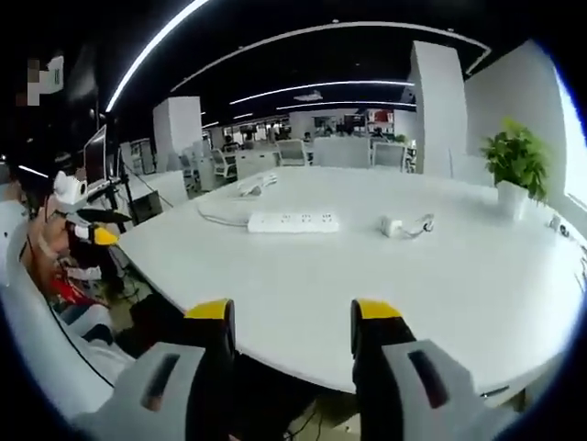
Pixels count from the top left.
Which object has the greater depth, the surface at 328,93 or the surface at 171,90? the surface at 328,93
what is distance of the surface at 359,332 to the camera 0.085 m
Tell me: the surface at 242,253 or the surface at 279,268, which is nearer the camera? the surface at 279,268
Tell me if the surface at 283,294 is beyond 0.2 m from the camera. yes
I need to know if the surface at 330,167 is closer than 0.77 m to the camera. no
how far is the surface at 283,294 from the surface at 279,268 in real life 0.062 m
